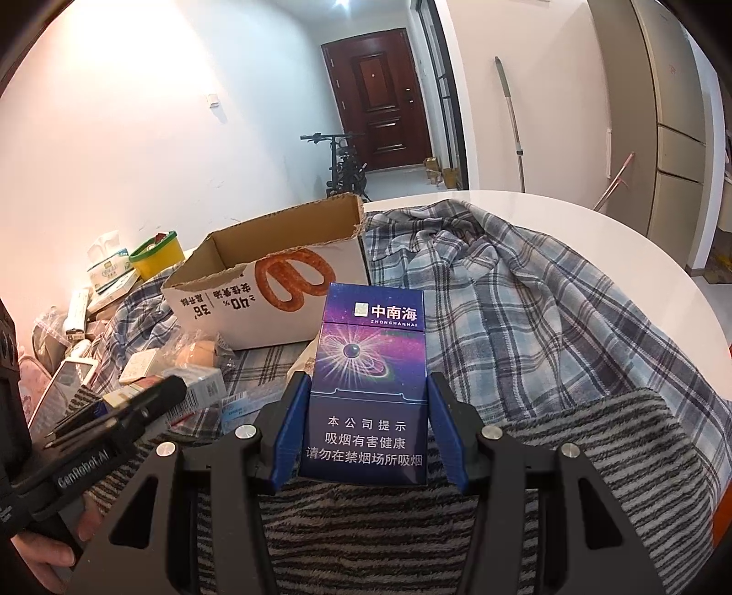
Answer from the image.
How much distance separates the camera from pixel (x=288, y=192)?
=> 1.88 meters
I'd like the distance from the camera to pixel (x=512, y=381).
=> 0.18 meters
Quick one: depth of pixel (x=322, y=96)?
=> 2.73 meters
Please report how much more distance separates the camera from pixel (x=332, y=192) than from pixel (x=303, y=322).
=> 1.80 meters
